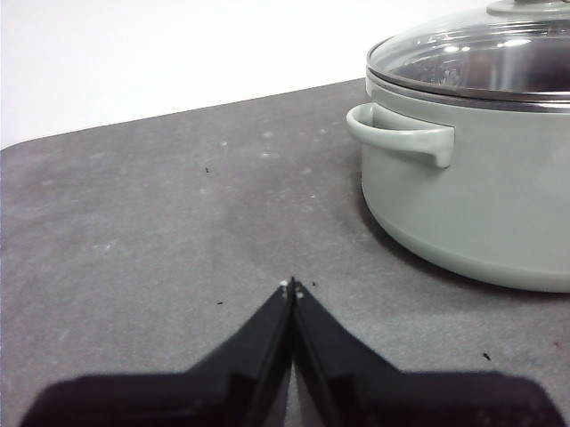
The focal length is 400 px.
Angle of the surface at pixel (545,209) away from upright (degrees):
2°
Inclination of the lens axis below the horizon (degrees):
32°
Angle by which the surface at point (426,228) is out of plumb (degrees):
1°
